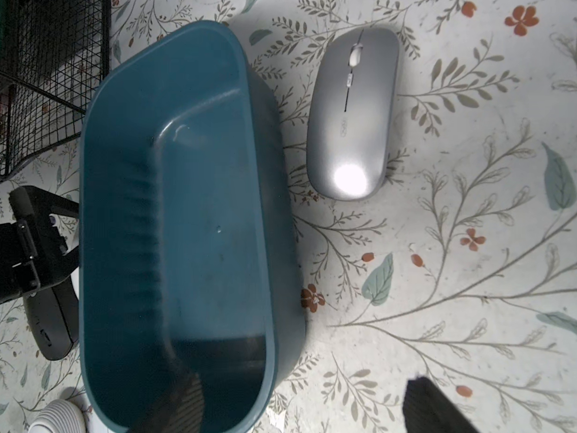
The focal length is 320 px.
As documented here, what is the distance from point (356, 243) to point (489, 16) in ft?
0.513

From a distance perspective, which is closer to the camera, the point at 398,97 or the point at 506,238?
the point at 506,238

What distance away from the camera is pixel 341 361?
212 mm

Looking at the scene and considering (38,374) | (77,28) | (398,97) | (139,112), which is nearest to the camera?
(398,97)

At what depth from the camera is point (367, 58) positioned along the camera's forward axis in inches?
8.05

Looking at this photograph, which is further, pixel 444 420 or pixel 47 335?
pixel 47 335

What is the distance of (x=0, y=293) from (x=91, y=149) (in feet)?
0.373

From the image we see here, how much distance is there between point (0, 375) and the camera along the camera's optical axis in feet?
1.383

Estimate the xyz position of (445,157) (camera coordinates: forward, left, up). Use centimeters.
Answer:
(19.3, -9.9, 3.5)

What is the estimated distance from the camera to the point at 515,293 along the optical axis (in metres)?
0.168

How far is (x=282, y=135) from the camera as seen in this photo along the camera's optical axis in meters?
0.253

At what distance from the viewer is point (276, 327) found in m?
0.170

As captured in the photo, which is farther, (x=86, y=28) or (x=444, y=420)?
(x=86, y=28)

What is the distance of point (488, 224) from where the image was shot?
0.582ft

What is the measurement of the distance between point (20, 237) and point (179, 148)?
0.437 feet

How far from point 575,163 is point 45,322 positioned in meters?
0.456

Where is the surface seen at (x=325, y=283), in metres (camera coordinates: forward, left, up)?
(0.223, -0.027, -0.044)

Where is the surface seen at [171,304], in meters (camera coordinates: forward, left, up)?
(0.285, 0.102, -0.072)

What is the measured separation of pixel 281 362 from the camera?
173 mm

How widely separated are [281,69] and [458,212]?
172 mm

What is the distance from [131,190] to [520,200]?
0.297 m

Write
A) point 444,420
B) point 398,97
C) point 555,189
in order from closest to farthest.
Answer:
1. point 444,420
2. point 555,189
3. point 398,97

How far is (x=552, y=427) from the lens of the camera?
0.510 ft
